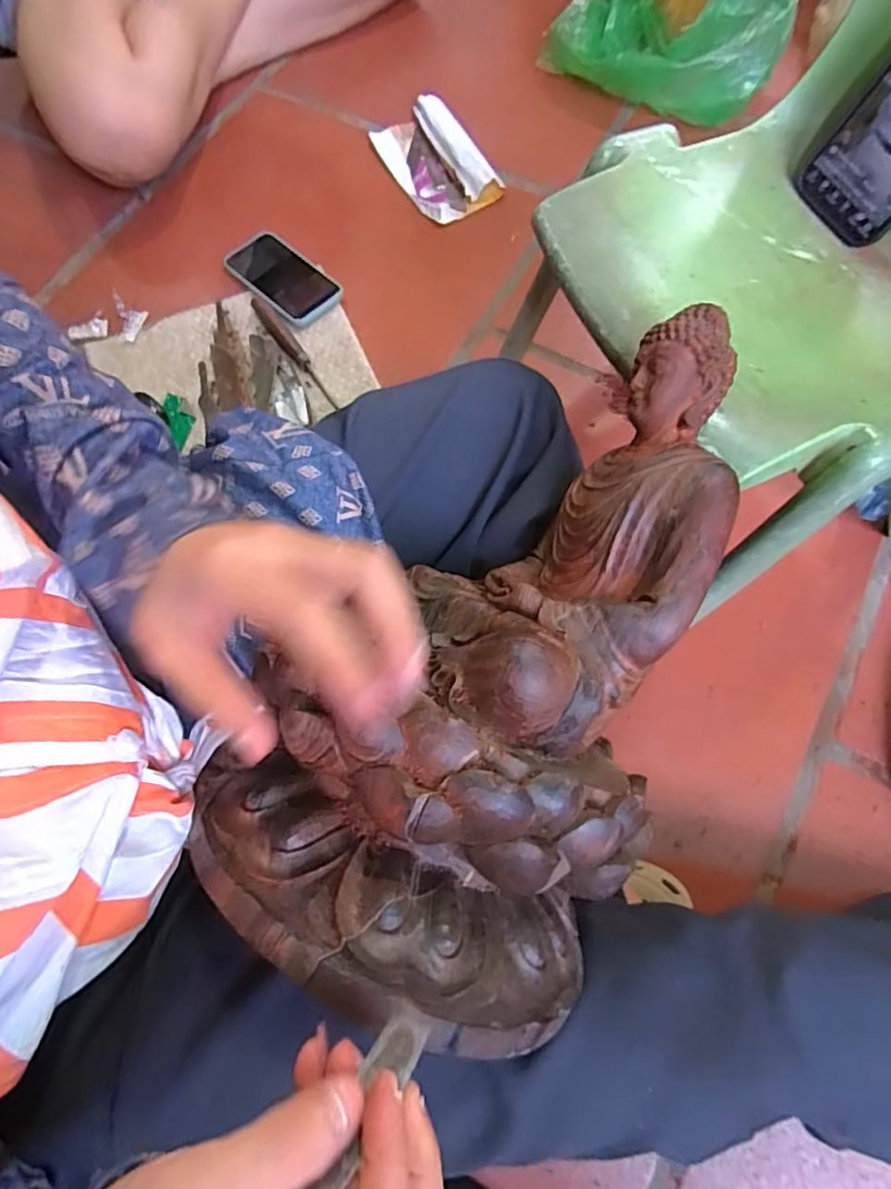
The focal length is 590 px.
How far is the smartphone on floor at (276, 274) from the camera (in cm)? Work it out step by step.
Endpoints: (241, 245), (327, 313)
Real size ≈ 13.6 cm
Size in the image = √((327 − 241)² + (313 − 245)²) = 110 px
Distance = focal length × real size / size in the image = 590 × 13.6 / 110 = 72.9 cm
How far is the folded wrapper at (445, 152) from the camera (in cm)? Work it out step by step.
Endpoints: (416, 97), (496, 202)
Real size ≈ 17.9 cm
Size in the image = √((496 − 416)² + (202 − 97)²) = 132 px
Distance = focal length × real size / size in the image = 590 × 17.9 / 132 = 80.0 cm
